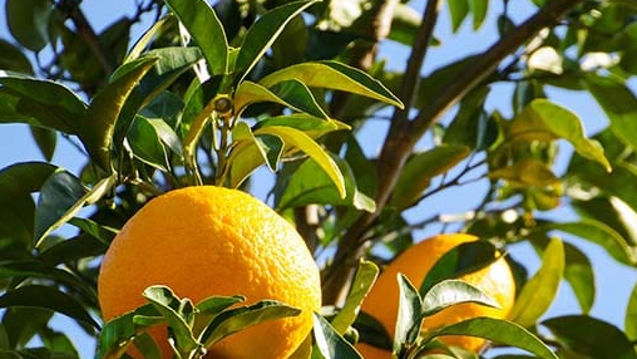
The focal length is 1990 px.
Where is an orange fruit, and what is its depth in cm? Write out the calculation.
Position in the image: (216, 266)
Edge pixels: (118, 234), (319, 304)
Size in pixels = √((319 - 118)² + (304 - 234)²) = 213 px
Real size ≈ 8.4 cm
Depth = focal length · real size / size in pixels = 1990 · 8.4 / 213 = 78.5 cm
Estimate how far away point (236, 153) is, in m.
0.863
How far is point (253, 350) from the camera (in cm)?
79.4
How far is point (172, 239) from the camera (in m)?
0.777
